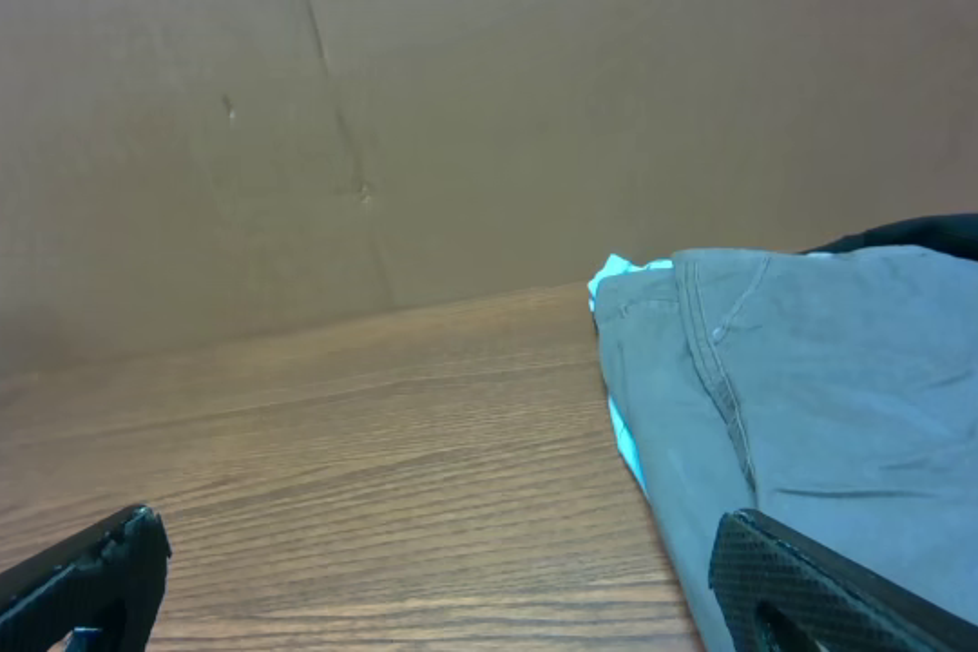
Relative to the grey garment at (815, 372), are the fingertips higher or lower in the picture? lower
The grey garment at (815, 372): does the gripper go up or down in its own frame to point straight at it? down
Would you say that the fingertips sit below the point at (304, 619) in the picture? no
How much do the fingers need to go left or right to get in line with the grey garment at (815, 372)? 20.8 cm right
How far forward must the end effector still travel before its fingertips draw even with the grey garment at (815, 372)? 21.3 cm
